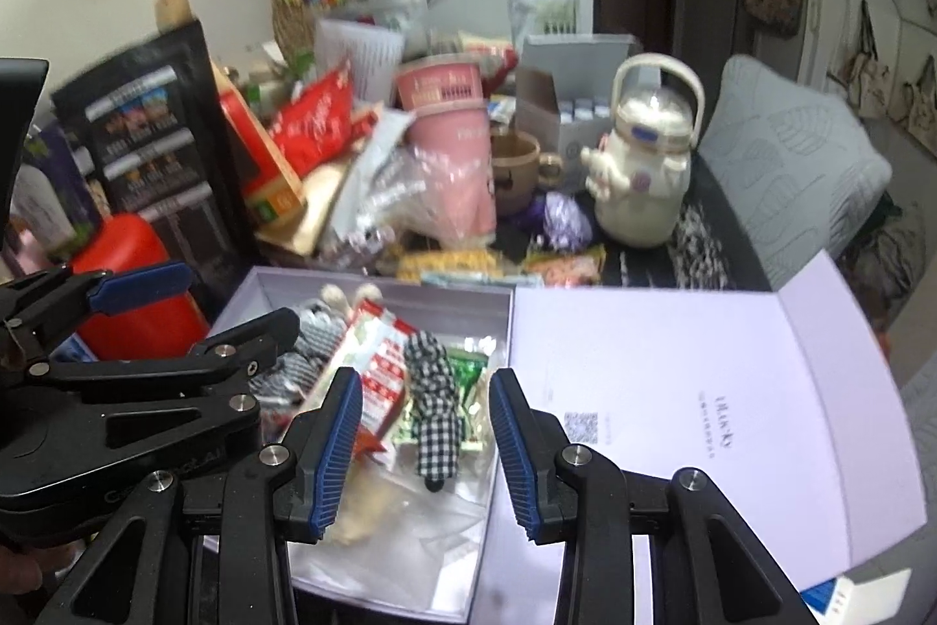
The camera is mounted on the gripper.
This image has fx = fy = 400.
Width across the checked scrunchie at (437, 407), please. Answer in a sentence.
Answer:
In reality, the checked scrunchie at (437, 407) is 3.1cm wide.
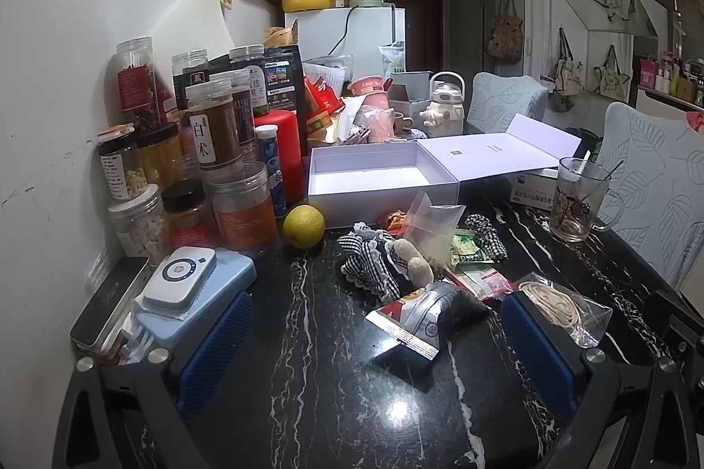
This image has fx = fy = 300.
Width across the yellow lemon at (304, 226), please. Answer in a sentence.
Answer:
In reality, the yellow lemon at (304, 226) is 5.4cm wide.
